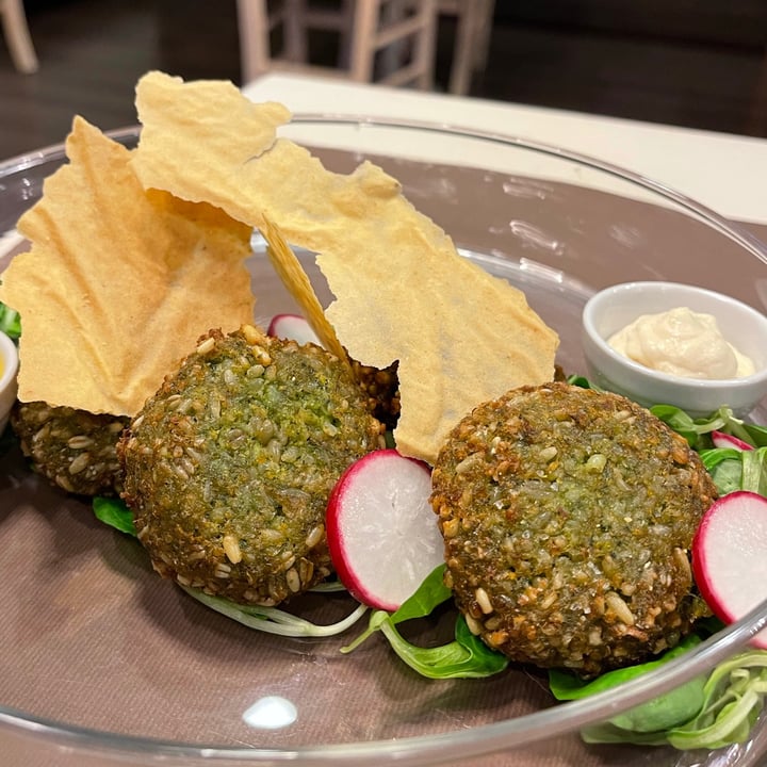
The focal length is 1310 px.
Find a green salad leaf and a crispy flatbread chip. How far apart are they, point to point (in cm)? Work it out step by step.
Green salad leaf: pixel (439, 656), depth ≈ 28.2 cm
Crispy flatbread chip: pixel (354, 255), depth ≈ 33.4 cm
Difference in the image plane ≈ 9.4 cm
Depth difference = 33.4 - 28.2 = 5.2 cm
Straight-line distance = √(difference in the image plane² + depth difference²) = √(9.4² + 5.2²) = 10.7 cm
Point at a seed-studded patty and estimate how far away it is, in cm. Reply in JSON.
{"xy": [570, 527], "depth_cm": 27.0}
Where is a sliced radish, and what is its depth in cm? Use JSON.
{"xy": [382, 528], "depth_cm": 29.2}
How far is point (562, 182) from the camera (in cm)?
43.0
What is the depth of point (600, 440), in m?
0.28
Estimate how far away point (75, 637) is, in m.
0.29
